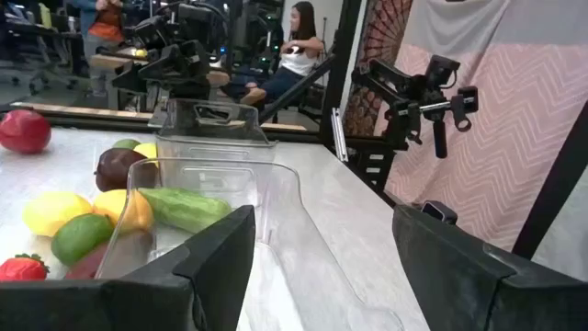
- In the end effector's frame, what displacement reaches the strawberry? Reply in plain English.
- To get to the strawberry: 0.234 metres left, 0.102 metres down and 0.100 metres forward.
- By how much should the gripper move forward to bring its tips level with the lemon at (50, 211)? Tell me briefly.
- 0.172 metres forward.
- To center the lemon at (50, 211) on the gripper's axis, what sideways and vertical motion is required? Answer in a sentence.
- To center the lemon at (50, 211) on the tool axis, the gripper moves 0.264 metres left and 0.089 metres down.
